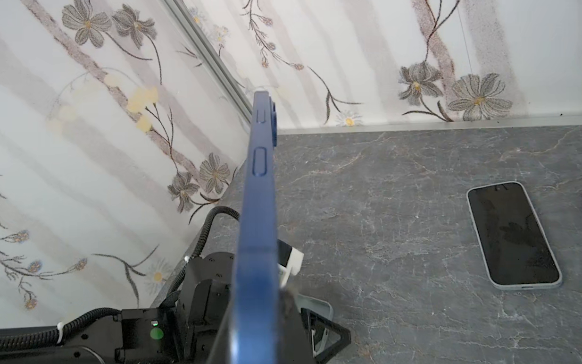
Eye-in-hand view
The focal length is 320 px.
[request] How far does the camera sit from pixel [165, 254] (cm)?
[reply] 83.3 cm
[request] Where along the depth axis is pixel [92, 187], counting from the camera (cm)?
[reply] 68.1 cm
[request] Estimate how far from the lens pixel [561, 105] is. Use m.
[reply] 0.577 m
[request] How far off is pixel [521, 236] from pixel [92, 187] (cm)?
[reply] 77.7 cm
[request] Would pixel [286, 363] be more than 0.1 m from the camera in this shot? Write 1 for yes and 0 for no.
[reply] 0
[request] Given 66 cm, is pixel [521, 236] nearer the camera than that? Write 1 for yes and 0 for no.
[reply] 1
